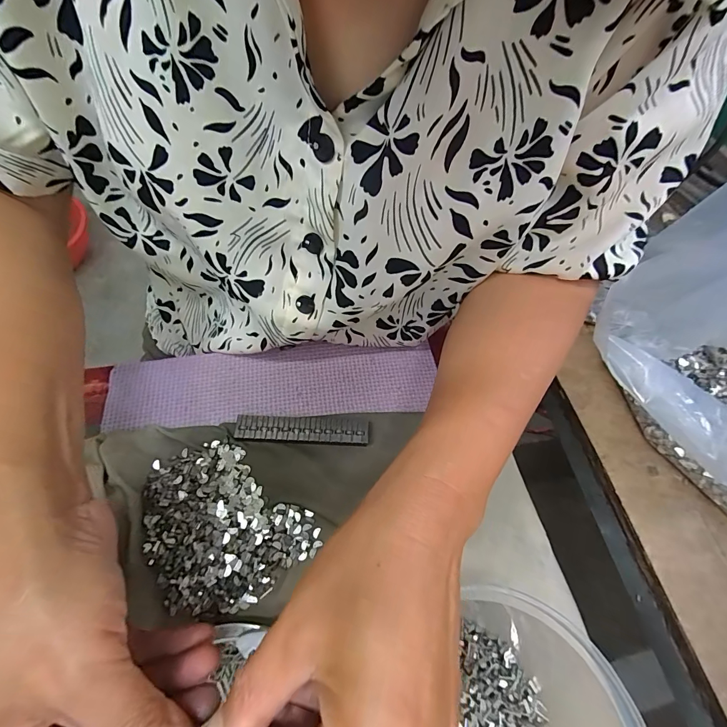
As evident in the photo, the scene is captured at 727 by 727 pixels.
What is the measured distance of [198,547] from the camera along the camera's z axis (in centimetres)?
23.1

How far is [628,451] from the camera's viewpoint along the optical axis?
0.27 metres

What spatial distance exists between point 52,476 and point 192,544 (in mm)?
109

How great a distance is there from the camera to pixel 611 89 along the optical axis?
15.7cm

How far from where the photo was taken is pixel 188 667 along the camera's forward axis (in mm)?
148

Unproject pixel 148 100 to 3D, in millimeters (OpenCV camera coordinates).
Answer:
(-102, -125, 172)

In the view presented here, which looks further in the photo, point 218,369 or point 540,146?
point 218,369

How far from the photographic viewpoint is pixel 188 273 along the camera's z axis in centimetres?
28.0

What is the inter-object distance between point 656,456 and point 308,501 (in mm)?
254

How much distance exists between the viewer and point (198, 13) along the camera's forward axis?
151 millimetres

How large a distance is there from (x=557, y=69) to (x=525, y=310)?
109 mm

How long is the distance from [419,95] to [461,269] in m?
0.10

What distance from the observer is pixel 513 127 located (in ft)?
0.52

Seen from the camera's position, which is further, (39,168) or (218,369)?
(218,369)

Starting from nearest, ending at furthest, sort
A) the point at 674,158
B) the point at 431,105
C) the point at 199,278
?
the point at 431,105 < the point at 674,158 < the point at 199,278

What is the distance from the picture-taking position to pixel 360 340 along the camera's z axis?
306mm

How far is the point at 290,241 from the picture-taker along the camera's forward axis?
21.7 cm

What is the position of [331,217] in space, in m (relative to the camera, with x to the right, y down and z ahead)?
(-0.017, -0.077, 0.192)

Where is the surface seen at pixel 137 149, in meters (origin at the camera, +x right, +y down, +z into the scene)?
(-0.118, -0.111, 0.189)

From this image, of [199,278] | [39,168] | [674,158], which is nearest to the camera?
[674,158]

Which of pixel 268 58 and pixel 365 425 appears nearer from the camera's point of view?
pixel 268 58

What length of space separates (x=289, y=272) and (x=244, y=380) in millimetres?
114

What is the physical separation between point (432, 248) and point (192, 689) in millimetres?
225
